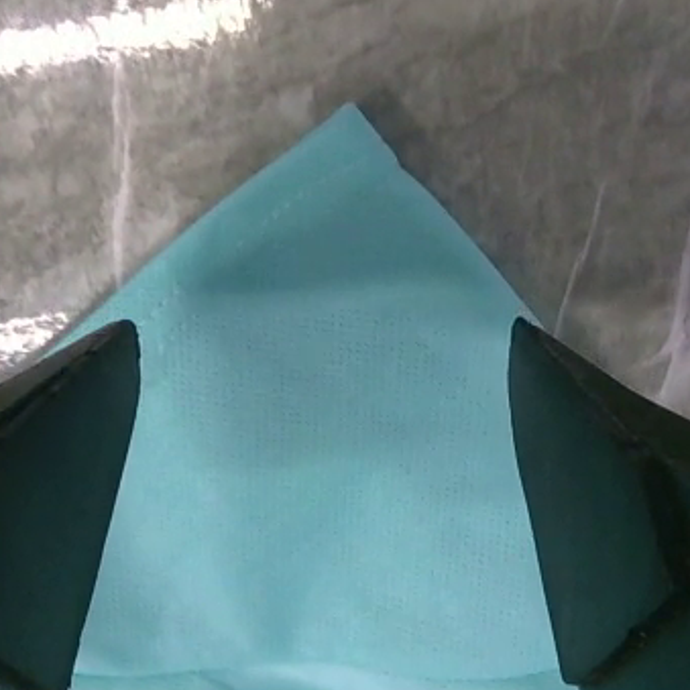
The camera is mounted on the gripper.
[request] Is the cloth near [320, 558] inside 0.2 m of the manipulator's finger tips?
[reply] yes
